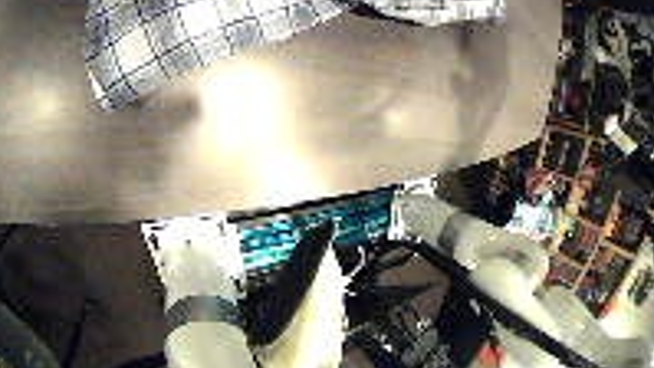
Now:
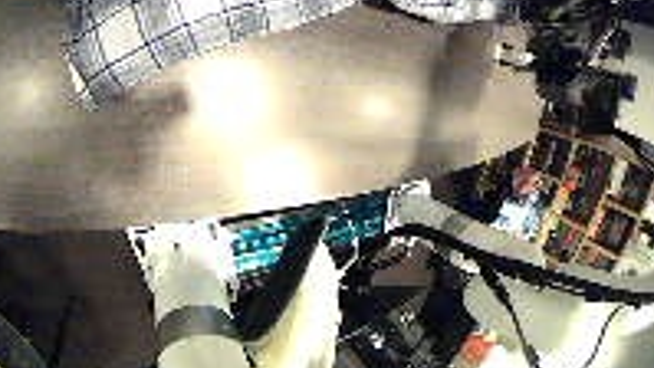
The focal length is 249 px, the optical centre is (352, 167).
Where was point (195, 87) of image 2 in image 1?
[204, 92]
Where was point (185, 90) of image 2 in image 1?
[195, 96]
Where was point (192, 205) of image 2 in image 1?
[202, 202]
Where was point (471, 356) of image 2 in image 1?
[487, 361]
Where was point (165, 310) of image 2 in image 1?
[173, 301]
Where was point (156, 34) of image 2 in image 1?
[164, 49]
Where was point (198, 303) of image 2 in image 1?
[205, 294]
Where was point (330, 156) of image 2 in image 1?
[331, 155]
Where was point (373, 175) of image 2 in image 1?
[372, 174]
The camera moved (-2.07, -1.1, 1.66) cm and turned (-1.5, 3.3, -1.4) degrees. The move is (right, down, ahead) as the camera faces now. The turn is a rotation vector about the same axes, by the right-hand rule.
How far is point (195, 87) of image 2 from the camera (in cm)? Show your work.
Same point in image 1: (204, 92)
Lens distortion: too large to triangulate
Estimated depth ~ 18.7 cm
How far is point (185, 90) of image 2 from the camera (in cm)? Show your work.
Same point in image 1: (195, 96)
Lens distortion: too large to triangulate
Estimated depth ~ 18.3 cm
